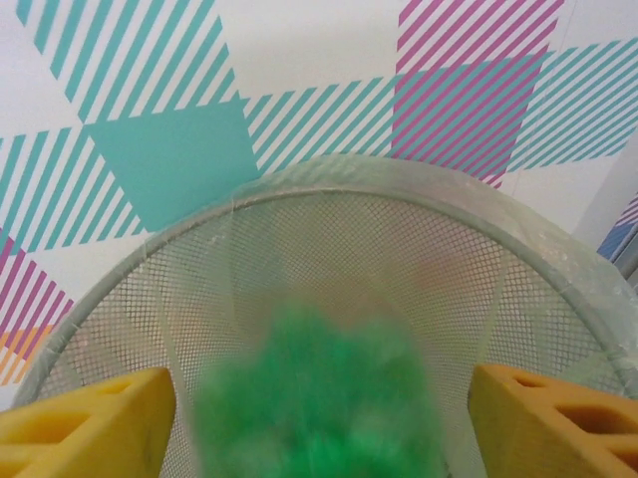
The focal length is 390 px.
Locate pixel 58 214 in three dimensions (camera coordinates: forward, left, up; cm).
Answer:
(25.5, 16.8, 1.7)

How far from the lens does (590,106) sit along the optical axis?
25.4cm

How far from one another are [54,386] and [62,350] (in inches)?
0.66

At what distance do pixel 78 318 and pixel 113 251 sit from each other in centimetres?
9.8

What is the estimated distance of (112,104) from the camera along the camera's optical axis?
20.7 centimetres

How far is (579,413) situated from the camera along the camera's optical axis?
7.0cm

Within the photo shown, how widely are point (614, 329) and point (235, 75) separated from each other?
21.6 centimetres

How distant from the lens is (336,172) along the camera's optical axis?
0.25 m

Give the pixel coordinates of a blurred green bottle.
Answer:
(319, 397)

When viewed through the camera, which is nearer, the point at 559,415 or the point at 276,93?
the point at 559,415

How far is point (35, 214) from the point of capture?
25.2 centimetres

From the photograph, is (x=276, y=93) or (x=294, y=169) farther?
(x=294, y=169)

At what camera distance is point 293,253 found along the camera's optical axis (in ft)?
0.93

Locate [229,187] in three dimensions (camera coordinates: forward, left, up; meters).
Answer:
(0.259, 0.056, 0.035)

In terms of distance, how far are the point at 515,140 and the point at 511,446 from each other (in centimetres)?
24.1

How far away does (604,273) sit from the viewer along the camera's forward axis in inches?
7.11

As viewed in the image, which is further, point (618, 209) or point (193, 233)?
point (618, 209)

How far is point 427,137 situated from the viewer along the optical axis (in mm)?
254
